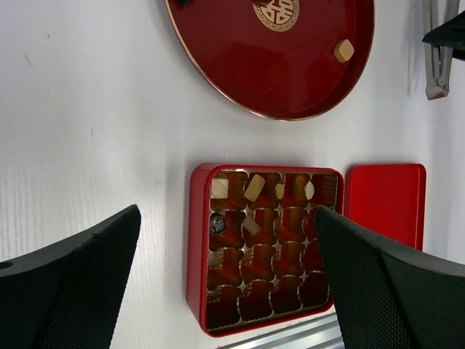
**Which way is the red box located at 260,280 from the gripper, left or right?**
right

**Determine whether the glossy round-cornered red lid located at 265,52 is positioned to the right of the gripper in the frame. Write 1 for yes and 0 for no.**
1

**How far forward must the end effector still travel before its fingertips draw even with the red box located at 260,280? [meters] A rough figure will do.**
0.04 meters

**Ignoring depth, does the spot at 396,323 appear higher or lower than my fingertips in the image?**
lower

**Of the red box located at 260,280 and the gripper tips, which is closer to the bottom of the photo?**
the red box located at 260,280

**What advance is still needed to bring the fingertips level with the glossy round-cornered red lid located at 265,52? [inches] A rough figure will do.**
10 inches

